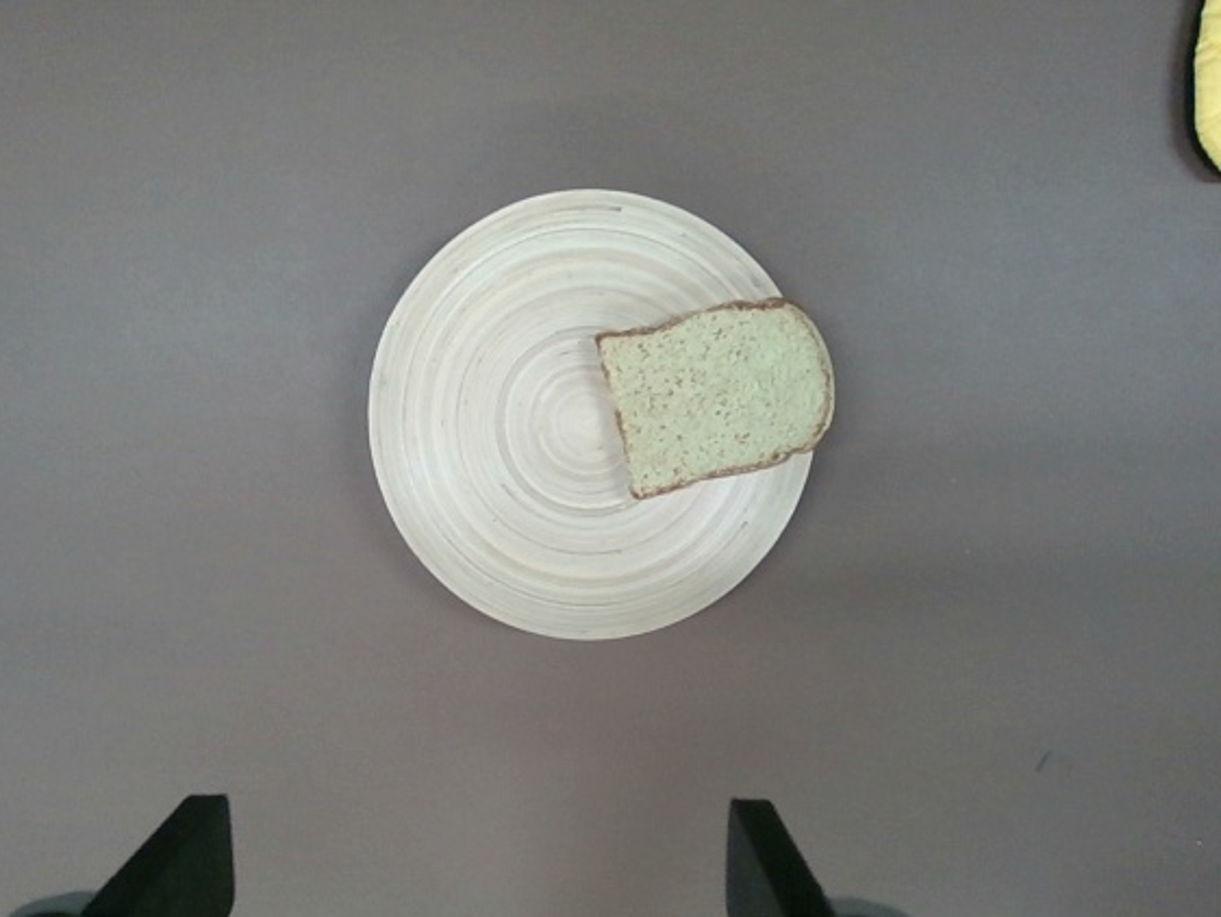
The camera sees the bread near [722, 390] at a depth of 0.554 m.
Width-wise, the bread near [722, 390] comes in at 0.141 m.
